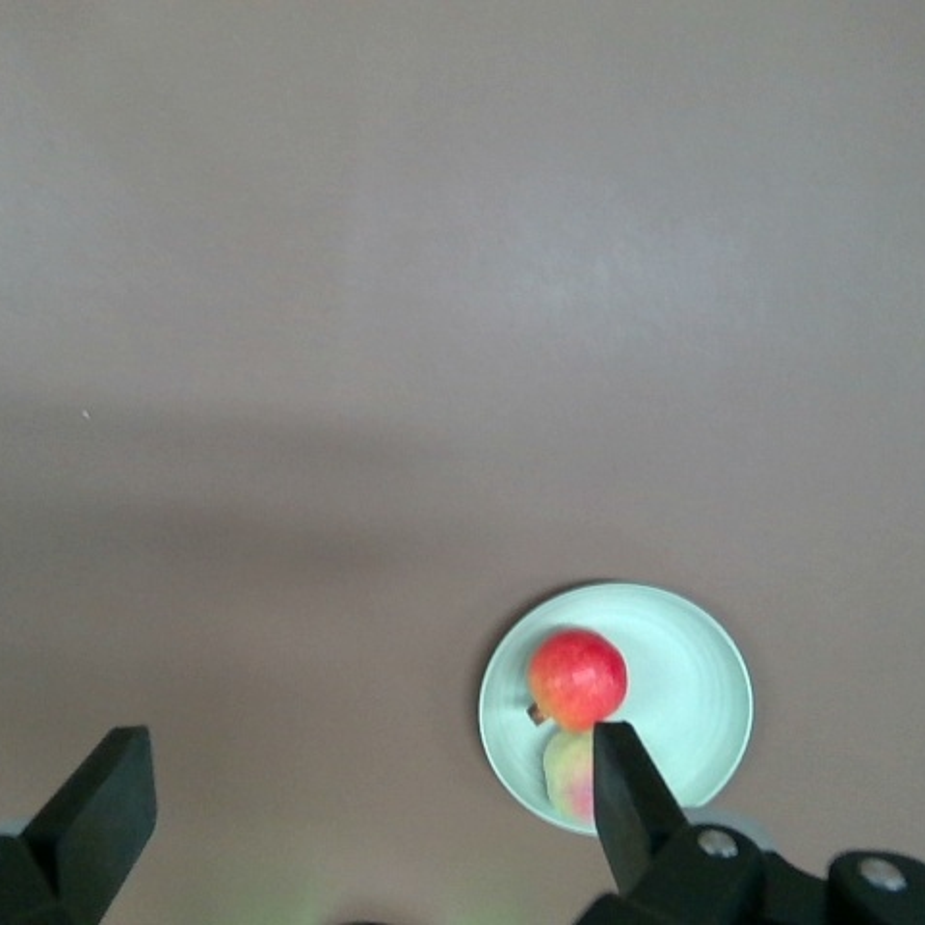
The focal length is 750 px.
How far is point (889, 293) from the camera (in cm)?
57.1
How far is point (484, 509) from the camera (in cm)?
62.0
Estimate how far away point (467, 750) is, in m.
0.659
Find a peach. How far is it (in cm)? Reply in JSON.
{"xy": [569, 771], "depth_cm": 60.2}
